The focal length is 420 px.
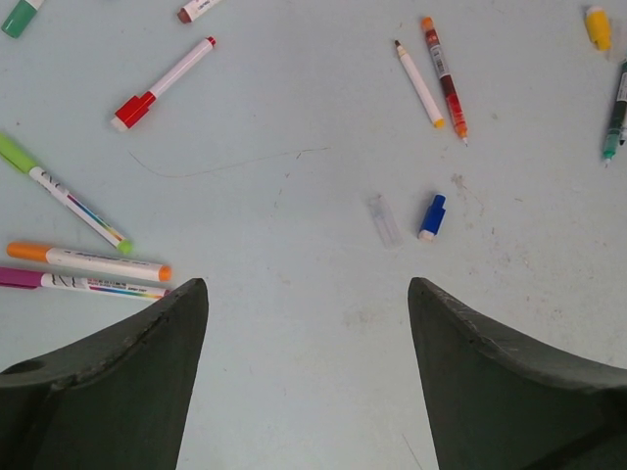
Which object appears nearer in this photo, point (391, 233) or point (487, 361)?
point (487, 361)

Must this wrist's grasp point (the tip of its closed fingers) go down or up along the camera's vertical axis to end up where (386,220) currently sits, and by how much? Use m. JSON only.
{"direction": "up", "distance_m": 0.030}

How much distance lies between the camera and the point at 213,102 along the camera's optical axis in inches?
14.05

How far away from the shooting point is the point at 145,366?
93mm

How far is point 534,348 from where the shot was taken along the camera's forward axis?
0.086 meters

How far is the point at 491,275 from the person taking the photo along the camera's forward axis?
35.0 cm

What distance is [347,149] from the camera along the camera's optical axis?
0.358 m

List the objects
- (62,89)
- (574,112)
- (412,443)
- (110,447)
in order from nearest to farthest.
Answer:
(110,447), (412,443), (62,89), (574,112)

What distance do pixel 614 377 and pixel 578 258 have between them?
34.5 cm

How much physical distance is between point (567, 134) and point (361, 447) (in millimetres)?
323

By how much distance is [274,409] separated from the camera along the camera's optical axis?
321mm

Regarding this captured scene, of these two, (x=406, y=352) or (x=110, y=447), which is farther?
(x=406, y=352)

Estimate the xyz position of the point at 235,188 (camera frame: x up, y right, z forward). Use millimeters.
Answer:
(38, -64, 346)

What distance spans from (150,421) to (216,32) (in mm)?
352

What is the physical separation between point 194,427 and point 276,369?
0.243 ft

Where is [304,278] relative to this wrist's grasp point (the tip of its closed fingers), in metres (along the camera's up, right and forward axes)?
(-0.017, -0.006, 0.189)

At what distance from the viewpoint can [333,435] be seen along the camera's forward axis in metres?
0.321

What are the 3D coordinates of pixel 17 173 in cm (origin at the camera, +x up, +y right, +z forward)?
(4.9, -23.8, 33.6)

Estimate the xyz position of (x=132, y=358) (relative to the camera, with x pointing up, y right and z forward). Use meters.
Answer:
(-0.026, -0.037, 0.086)

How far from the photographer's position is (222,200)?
1.129 ft

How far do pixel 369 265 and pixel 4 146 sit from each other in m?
0.307

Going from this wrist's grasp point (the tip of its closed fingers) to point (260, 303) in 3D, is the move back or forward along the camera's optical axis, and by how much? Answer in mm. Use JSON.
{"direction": "forward", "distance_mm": 184}

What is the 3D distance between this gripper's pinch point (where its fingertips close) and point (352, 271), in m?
0.196

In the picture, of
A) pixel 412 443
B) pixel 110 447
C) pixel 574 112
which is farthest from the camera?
pixel 574 112

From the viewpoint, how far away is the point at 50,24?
35.8cm

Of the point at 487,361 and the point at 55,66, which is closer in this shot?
the point at 487,361

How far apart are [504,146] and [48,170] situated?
384mm
